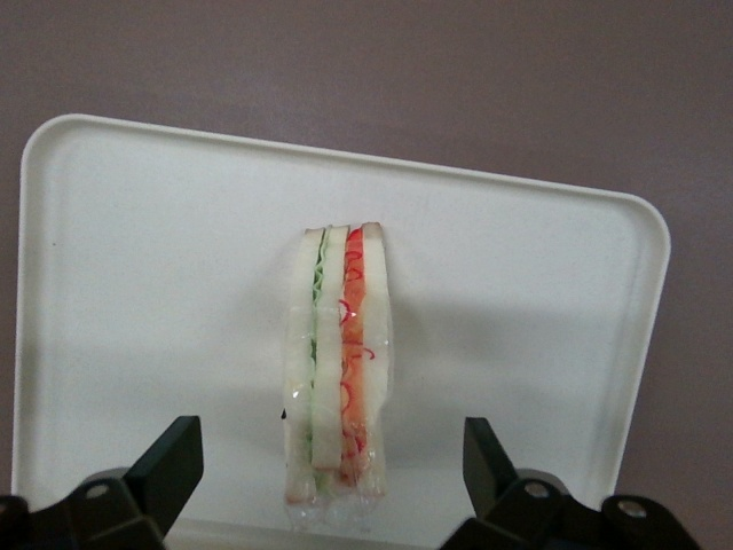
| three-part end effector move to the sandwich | left 0.3 centimetres / up 0.2 centimetres / forward 4.4 centimetres |
